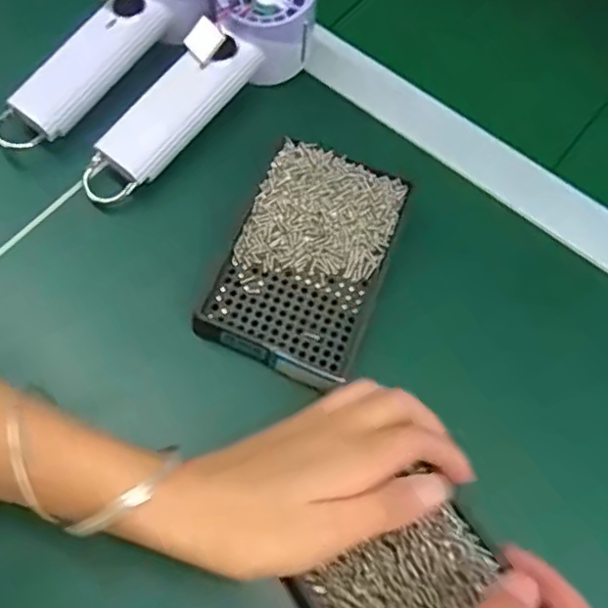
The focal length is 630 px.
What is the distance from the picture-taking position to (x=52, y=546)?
277 mm

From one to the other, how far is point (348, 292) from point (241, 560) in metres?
0.16

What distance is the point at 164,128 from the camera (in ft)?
1.21

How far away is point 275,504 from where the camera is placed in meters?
0.26

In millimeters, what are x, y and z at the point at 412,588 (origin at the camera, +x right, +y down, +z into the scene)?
(48, 131, 305)

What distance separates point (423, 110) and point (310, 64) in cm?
8.8

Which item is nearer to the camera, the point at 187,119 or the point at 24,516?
the point at 24,516

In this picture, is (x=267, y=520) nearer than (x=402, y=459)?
Yes

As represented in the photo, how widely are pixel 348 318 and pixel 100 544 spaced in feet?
0.57

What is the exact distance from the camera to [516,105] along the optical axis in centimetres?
69.5

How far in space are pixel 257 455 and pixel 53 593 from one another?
0.11m

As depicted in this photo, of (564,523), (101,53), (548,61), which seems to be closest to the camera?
(101,53)

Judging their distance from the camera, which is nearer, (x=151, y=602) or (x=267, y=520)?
(x=267, y=520)

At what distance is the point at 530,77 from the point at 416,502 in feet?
1.78

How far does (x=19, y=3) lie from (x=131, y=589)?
1.259 feet

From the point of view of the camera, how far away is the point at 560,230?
42.3 centimetres

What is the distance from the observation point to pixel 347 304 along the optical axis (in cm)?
36.3

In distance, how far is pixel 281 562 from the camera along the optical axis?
26.1cm

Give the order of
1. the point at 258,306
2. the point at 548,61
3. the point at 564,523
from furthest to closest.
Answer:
the point at 548,61 > the point at 564,523 > the point at 258,306

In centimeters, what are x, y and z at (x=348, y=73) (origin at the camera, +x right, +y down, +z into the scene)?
(2.9, -16.1, 44.6)

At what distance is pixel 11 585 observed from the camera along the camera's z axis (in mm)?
272

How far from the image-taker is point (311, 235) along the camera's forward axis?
36.9 cm

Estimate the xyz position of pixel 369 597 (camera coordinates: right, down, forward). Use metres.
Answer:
(0.028, 0.135, 0.301)
